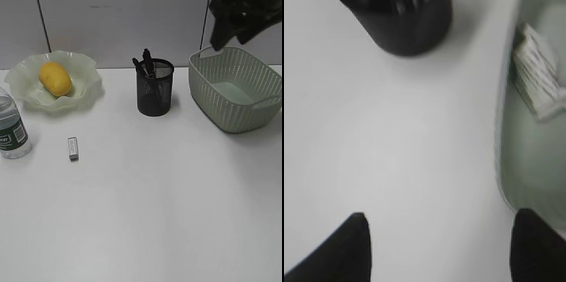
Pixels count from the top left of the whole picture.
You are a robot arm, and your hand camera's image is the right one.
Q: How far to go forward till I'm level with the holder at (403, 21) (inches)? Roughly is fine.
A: Around 7 in forward.
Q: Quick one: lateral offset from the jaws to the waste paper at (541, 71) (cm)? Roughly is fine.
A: My estimate is 8 cm right.
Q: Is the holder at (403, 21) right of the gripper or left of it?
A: Left, judging by the image.
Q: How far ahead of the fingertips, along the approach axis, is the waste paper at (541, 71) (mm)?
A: Around 181 mm forward.
